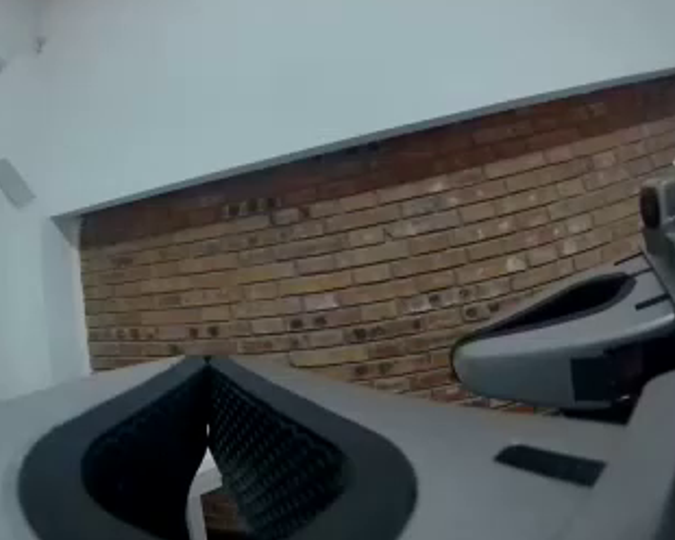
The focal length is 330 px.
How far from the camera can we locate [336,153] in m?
1.099

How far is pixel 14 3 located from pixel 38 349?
1.674 metres

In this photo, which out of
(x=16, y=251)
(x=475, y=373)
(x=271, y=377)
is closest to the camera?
(x=271, y=377)

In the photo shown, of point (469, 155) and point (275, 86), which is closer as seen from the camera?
point (275, 86)

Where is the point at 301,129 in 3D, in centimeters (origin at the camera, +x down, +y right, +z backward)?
(-42.5, -9.1, -95.5)

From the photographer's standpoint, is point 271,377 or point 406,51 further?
point 406,51

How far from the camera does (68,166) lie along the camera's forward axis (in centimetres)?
94.2

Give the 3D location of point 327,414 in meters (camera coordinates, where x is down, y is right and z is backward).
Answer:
(0.034, -0.001, -0.079)

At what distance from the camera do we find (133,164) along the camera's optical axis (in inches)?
37.27

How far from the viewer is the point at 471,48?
3.139 feet

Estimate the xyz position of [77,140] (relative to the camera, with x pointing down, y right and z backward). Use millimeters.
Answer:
(-492, -998, -937)

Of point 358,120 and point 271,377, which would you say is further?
point 358,120

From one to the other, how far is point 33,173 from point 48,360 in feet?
2.502

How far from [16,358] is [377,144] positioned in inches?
61.68

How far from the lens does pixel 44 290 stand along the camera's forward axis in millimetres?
917

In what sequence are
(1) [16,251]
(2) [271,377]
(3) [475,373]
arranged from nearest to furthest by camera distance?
(2) [271,377], (3) [475,373], (1) [16,251]

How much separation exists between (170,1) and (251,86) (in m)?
0.601

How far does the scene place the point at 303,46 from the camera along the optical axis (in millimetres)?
945

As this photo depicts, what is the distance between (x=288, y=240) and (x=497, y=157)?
756mm

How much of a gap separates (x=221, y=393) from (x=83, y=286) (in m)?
1.422

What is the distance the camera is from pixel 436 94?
959 millimetres

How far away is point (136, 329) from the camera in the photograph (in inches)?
43.95

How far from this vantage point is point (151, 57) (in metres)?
0.932
